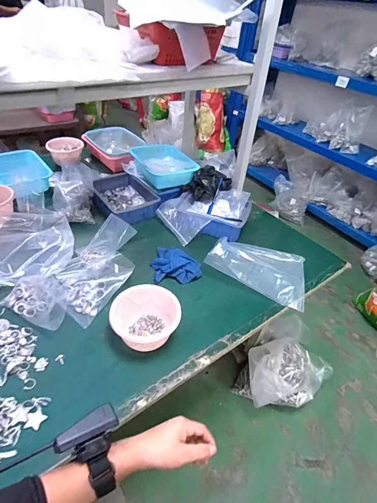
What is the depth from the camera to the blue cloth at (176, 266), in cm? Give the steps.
Edge pixels: (150, 266), (200, 266)
True size across the line of sight ≈ 14.7 cm
Size in the image = 200 - 150 = 50 px
Focal length ≈ 300 px
Depth = focal length · true size / size in the image = 300 · 14.7 / 50 = 88.2 cm
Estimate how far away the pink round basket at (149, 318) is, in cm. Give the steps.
Edge pixels: (108, 318), (181, 318)
True size across the line of sight ≈ 16.6 cm
Size in the image = 181 - 108 = 73 px
Depth = focal length · true size / size in the image = 300 · 16.6 / 73 = 68.2 cm
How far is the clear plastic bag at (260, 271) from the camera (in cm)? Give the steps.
Edge pixels: (206, 255), (304, 289)
True size across the line of sight ≈ 30.2 cm
Size in the image = √((304 - 206)² + (289 - 255)²) = 104 px
Depth = focal length · true size / size in the image = 300 · 30.2 / 104 = 87.1 cm
